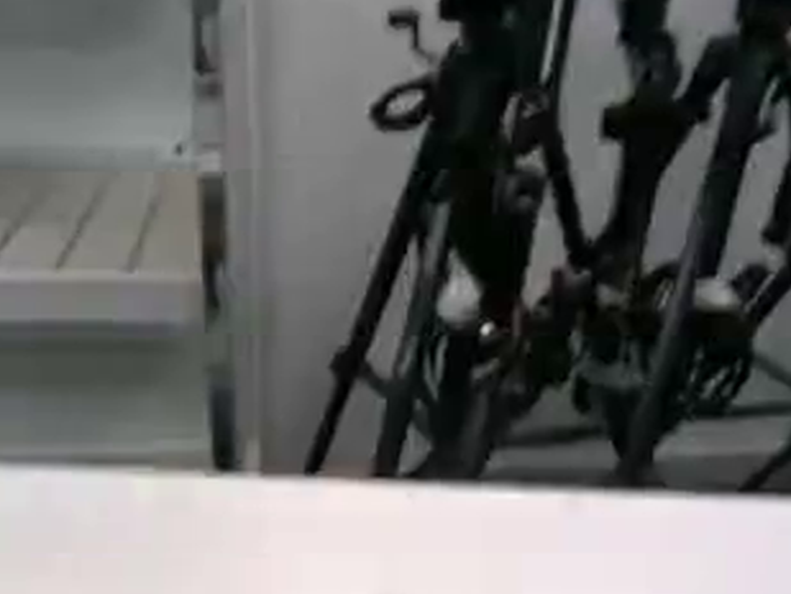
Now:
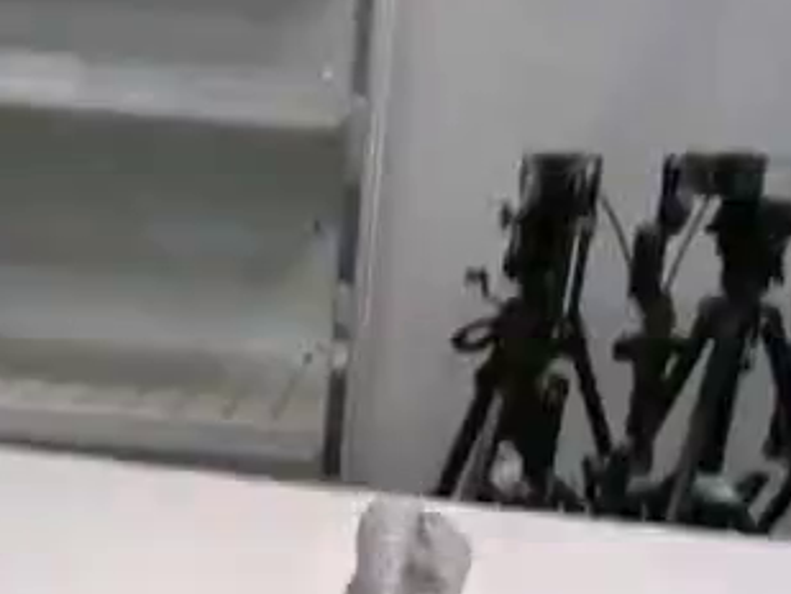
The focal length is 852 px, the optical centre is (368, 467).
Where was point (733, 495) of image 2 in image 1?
[730, 298]
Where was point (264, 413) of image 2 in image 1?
[115, 261]
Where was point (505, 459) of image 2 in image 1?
[455, 284]
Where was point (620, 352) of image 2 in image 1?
[610, 129]
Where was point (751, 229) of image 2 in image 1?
out of view
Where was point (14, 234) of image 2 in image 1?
out of view
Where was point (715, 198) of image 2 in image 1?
out of view
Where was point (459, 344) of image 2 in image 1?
[381, 118]
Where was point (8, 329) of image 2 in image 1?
out of view
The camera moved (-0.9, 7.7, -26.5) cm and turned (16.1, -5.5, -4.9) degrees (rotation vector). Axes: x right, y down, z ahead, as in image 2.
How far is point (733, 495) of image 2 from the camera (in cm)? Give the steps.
In image 1: (730, 298)
Lens distortion: small
Corrected for the turn = (730, 298) rotated by (-16.1, 5.5, 4.9) degrees = (830, 574)
Disparity in x = 830 − 733 = 97 px
Pixels from centre = 830 − 368 = 462 px
Depth = (focal length × move right − pixels from centre × move ahead) ÷ disparity = (852 × (-0.9) − 462 × (-26.5)) ÷ 97 = (-766.8 − (-12243)) ÷ 97 = 11476.2 ÷ 97 = 118.3 cm
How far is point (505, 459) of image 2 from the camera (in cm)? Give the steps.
In image 1: (455, 284)
Lens distortion: small
Corrected for the turn = (455, 284) rotated by (-16.1, 5.5, 4.9) degrees = (542, 537)
Disparity in y = 537 − 459 = 78 px
Pixels from centre = 537 − 467 = 70 px
Depth = (focal length × move down − pixels from centre × move ahead) ÷ disparity = (852 × 7.7 − 70 × (-26.5)) ÷ 78 = (6560.4 − (-1855)) ÷ 78 = 8415.4 ÷ 78 = 107.9 cm
